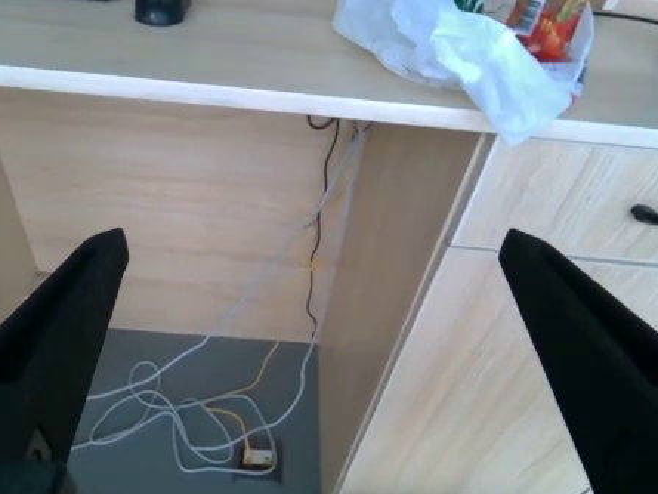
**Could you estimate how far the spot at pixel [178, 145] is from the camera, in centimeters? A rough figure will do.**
Approximately 92 centimeters.

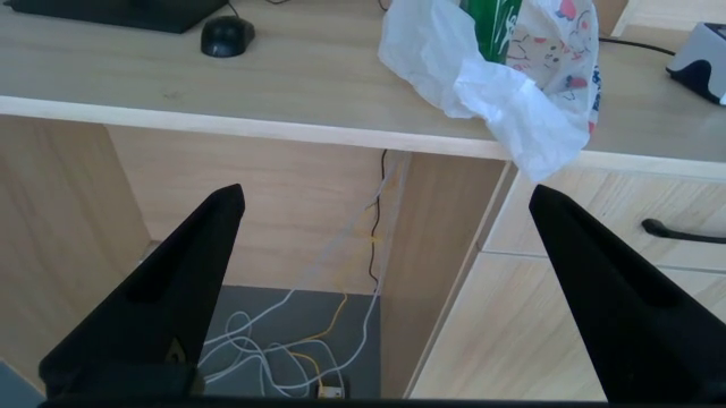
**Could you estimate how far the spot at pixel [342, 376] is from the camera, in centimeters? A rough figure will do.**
Approximately 107 centimeters.

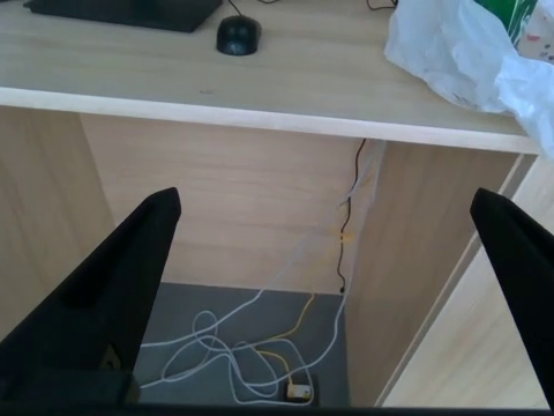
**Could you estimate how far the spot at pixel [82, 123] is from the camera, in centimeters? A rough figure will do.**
Approximately 89 centimeters.

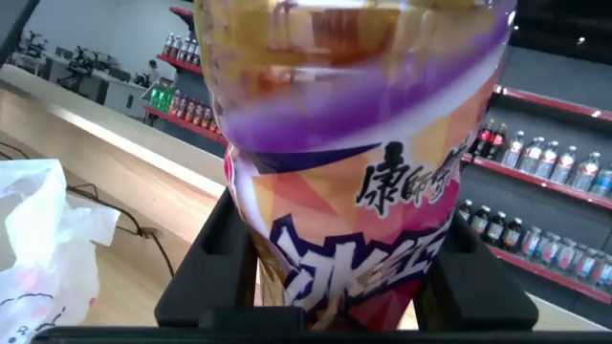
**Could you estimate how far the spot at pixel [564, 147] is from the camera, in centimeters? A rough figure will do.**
Approximately 163 centimeters.

